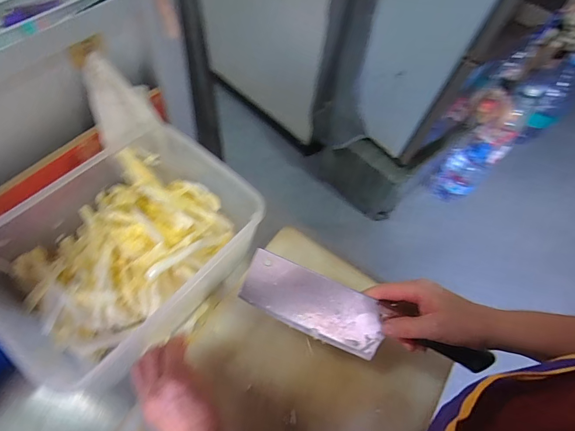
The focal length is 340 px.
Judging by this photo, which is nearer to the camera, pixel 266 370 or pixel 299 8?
pixel 266 370

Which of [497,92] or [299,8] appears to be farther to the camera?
[497,92]

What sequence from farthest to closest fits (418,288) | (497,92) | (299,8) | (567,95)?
(567,95) > (497,92) > (299,8) > (418,288)

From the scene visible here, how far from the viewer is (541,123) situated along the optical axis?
1897 millimetres

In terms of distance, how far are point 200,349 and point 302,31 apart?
1268mm

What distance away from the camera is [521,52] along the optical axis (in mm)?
1808

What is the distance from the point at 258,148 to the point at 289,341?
4.519 feet

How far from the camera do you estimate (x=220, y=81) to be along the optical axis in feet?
6.386

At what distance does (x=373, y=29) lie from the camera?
120.7 centimetres

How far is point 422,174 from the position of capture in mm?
1752

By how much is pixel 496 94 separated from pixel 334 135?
0.725 meters

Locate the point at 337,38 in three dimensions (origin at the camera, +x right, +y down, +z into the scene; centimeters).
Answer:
(17.1, -62.1, 123.0)

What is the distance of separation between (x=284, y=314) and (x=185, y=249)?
16.9 centimetres

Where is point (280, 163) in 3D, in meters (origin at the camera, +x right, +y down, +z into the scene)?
(-0.042, -0.263, 1.741)

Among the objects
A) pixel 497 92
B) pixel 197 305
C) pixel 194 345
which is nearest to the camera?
pixel 194 345

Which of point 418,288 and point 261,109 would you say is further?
point 261,109

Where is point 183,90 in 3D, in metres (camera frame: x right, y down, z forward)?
(-0.191, -0.229, 0.614)

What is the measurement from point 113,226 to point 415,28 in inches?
48.13

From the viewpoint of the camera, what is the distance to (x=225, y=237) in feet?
1.748

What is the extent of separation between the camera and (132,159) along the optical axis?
1.634ft

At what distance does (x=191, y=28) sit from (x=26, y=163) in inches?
13.43

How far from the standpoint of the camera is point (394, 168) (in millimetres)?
1369

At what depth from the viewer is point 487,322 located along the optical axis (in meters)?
0.361
